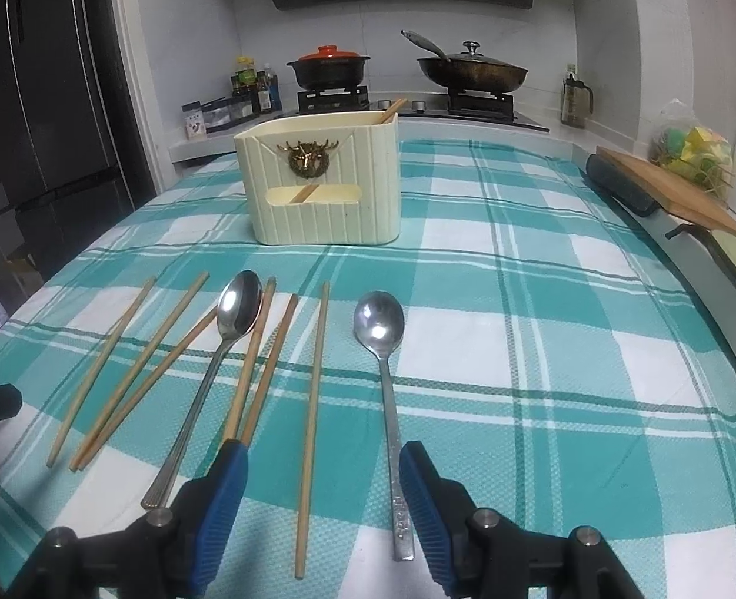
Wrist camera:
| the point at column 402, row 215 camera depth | 0.429 meters. |
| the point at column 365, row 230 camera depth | 0.359 meters. |
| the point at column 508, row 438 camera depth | 0.182 meters. |
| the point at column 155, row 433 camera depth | 0.186 meters. |
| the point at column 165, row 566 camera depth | 0.052 meters. |
